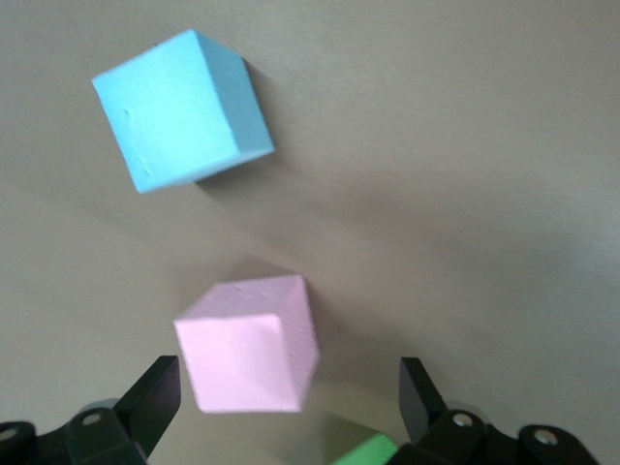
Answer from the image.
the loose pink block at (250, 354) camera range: 20.6 centimeters
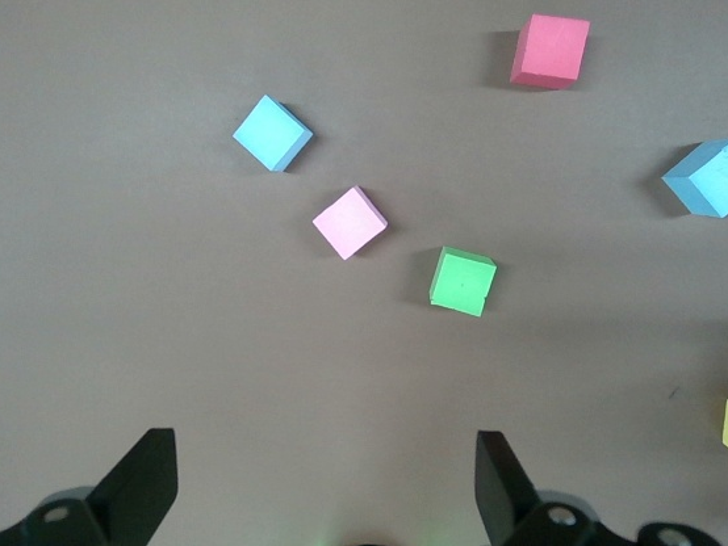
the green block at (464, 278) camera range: 58.3 centimeters
